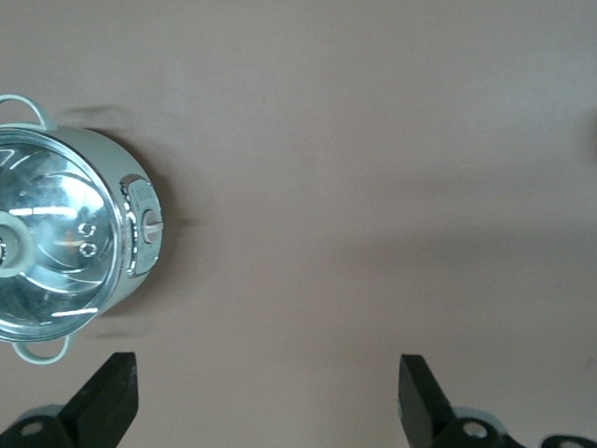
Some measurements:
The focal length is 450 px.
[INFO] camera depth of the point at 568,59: 56.2 cm
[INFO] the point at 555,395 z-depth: 63.9 cm
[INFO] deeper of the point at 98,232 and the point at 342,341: the point at 342,341
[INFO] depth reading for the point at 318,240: 61.3 cm
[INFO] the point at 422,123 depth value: 58.2 cm
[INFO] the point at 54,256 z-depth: 56.0 cm
